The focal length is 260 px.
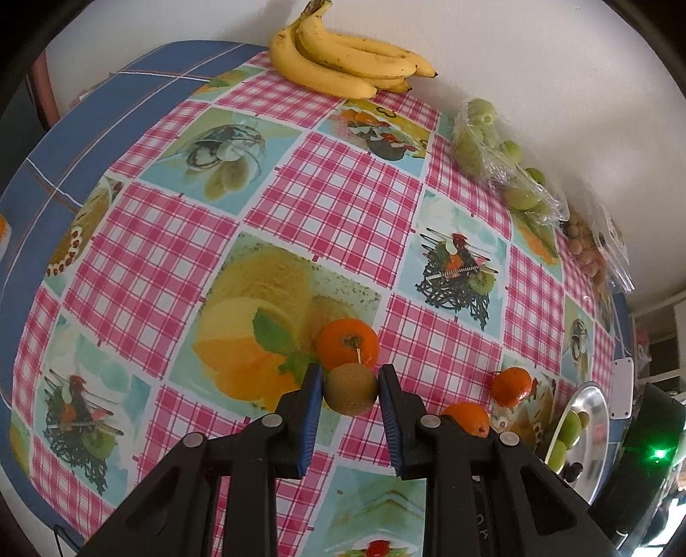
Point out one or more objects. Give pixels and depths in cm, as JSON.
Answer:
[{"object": "tangerine", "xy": [347, 344], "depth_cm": 14.1}, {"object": "brown kiwi", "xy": [350, 389], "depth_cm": 10.9}, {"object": "checked tablecloth", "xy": [335, 202], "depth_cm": 20.1}]

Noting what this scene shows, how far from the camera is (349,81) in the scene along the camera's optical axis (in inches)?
8.88

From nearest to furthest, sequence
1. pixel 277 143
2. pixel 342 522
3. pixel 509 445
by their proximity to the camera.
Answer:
pixel 509 445
pixel 342 522
pixel 277 143

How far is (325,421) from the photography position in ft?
0.51

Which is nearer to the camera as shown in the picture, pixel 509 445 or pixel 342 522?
pixel 509 445

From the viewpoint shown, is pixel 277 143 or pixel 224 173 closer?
pixel 224 173

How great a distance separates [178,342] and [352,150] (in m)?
0.22

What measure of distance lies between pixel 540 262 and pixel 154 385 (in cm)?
40.3

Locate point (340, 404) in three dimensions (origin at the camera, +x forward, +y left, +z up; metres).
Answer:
(0.108, 0.003, -0.045)

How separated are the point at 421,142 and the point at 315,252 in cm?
20.4

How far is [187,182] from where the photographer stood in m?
0.17

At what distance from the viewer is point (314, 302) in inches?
6.85

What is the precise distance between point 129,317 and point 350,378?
15.2cm

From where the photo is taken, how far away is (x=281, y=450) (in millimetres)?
68

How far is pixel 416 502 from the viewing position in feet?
0.50

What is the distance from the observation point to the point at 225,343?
0.494ft

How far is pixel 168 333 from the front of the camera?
0.14 m

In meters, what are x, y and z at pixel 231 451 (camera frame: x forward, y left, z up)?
(0.064, 0.035, -0.045)
